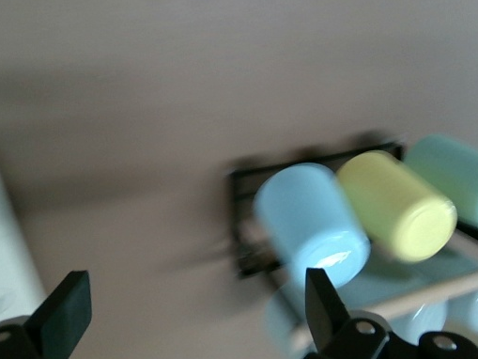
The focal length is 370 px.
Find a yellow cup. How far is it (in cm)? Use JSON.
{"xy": [404, 214], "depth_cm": 28.5}
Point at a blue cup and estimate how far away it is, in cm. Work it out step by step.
Location: (301, 209)
Endpoints: (281, 170), (342, 285)
Span in pixels = sqrt((342 - 281)**2 + (285 - 170)**2) = 130 px
Physical span ~ 10.4 cm
Distance = focal length * physical span / span in pixels = 370 * 10.4 / 130 = 29.6 cm
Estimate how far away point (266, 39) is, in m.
0.378
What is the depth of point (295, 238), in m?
0.276
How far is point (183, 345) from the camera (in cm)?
44.4
